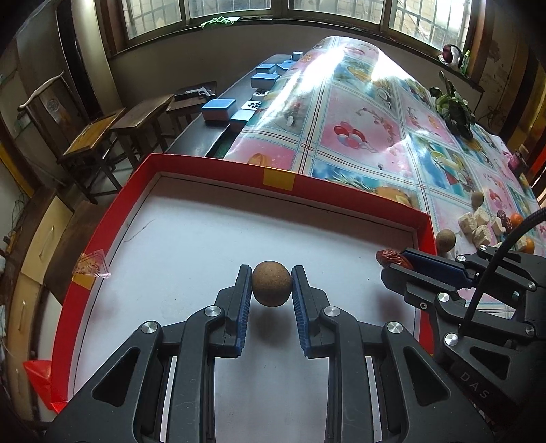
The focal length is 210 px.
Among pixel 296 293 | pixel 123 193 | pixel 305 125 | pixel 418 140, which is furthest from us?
pixel 418 140

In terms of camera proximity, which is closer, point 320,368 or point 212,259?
point 320,368

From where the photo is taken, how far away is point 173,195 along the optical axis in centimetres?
17.9

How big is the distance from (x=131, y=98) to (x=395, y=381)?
196.5 cm

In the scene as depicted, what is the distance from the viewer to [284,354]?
11.3 centimetres

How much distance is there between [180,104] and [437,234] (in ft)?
3.760

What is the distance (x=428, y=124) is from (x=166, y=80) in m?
1.577

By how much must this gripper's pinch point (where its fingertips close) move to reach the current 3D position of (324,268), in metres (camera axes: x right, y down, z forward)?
(0.040, -0.002, 0.017)

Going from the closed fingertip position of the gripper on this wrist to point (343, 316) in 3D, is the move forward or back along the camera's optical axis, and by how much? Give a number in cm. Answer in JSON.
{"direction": "back", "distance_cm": 5.5}

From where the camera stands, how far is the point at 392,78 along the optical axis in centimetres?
31.8

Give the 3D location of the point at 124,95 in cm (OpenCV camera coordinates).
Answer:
(-120.7, -105.0, 117.7)

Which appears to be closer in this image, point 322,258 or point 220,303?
point 220,303

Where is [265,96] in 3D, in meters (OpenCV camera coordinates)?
(-0.007, -0.176, 0.255)

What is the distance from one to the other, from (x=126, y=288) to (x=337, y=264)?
16.4 cm

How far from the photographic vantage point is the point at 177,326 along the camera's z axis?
0.072m

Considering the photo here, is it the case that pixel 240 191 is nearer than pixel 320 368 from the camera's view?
No

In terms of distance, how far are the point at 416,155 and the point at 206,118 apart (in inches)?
11.89

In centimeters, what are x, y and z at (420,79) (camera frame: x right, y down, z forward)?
(89.9, -86.2, 79.5)

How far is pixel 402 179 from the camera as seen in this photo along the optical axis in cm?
21.0

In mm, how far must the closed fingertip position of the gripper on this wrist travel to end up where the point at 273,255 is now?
24

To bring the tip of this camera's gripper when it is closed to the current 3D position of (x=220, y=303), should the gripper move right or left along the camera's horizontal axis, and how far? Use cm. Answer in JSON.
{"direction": "left", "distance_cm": 2.2}

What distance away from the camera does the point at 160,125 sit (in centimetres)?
131.7

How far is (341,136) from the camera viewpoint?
22.9 cm

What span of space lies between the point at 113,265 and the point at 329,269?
0.177 meters

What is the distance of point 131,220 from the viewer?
0.162 m

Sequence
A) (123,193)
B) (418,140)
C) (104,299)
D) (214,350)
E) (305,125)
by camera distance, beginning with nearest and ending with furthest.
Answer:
(214,350)
(104,299)
(123,193)
(305,125)
(418,140)

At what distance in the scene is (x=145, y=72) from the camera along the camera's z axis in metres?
1.042
